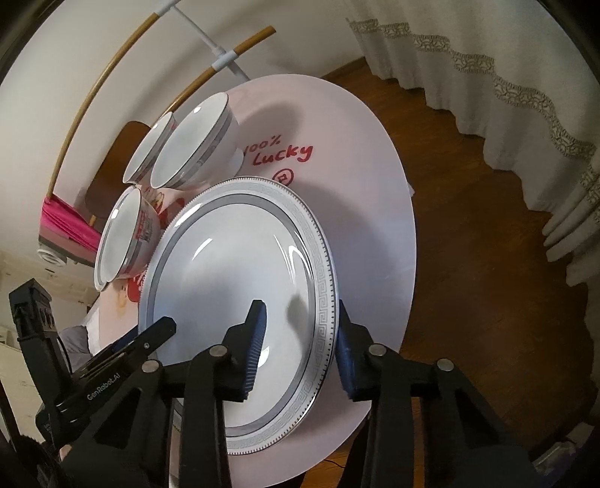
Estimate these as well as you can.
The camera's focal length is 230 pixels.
So how far away from us is pixel (x=318, y=263) in this picture, in cm? -> 11.3 centimeters
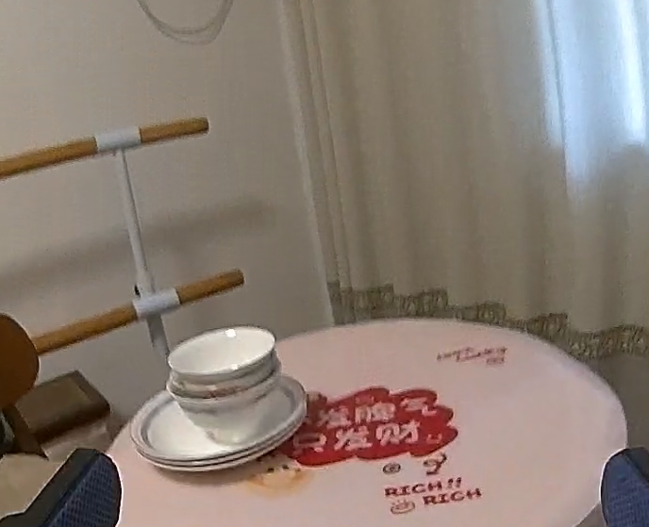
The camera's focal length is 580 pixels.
So how far away from us is pixel (x=328, y=281) in this picture, in cm? -> 220.5 centimeters
